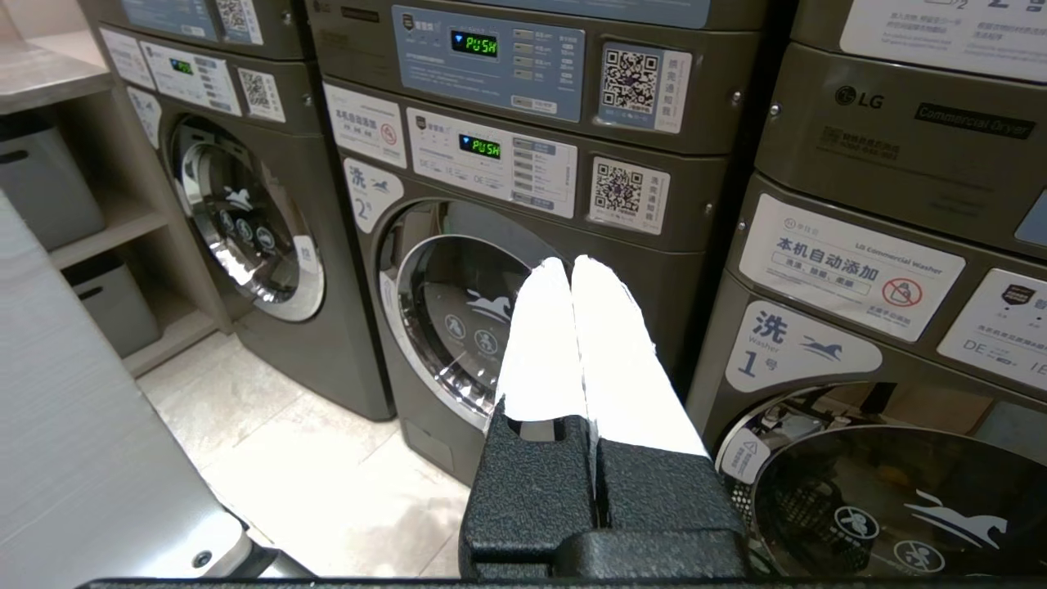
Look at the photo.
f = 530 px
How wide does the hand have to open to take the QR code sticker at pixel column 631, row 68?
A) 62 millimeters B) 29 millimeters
A) 62 millimeters
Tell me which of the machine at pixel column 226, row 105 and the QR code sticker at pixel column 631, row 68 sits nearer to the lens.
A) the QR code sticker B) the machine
A) the QR code sticker
